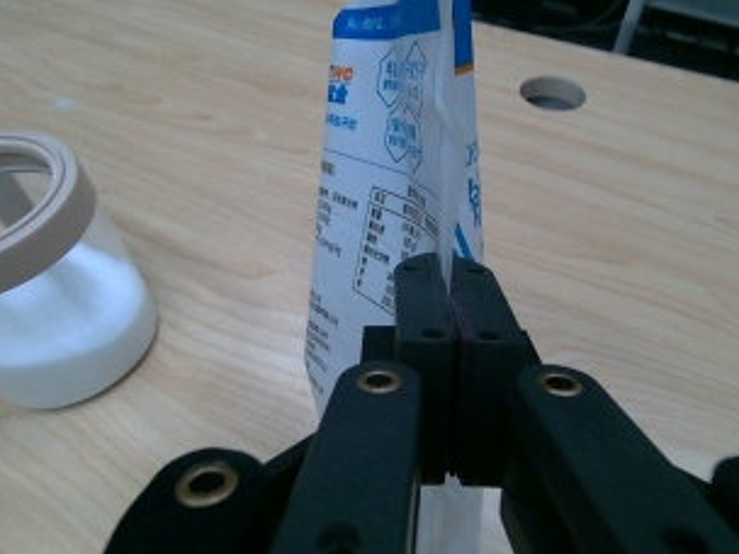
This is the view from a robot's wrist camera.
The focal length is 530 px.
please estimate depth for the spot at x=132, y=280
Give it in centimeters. 24
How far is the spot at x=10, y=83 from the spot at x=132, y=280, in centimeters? 30
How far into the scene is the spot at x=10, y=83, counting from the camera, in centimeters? 43
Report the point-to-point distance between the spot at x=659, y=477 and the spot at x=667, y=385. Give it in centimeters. 21
